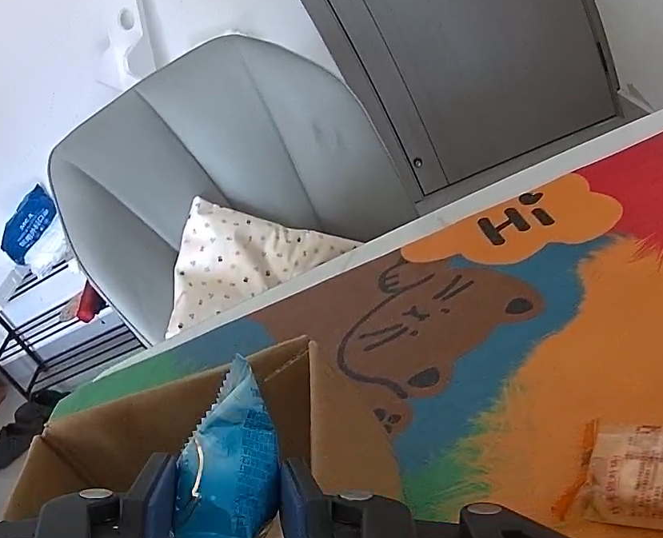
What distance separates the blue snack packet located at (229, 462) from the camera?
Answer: about 12.0 cm
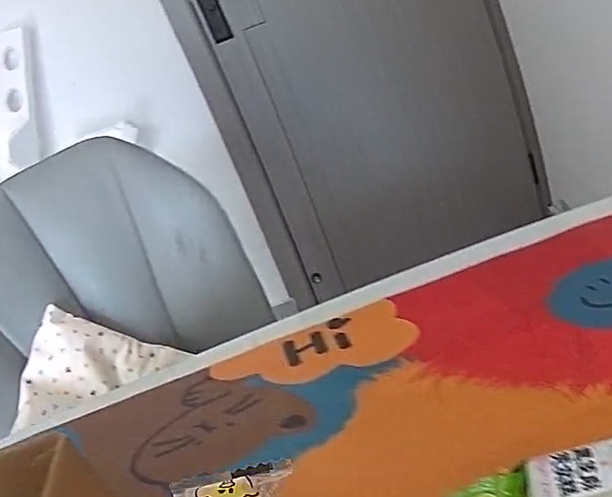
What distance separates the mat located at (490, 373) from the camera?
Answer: about 39.8 cm
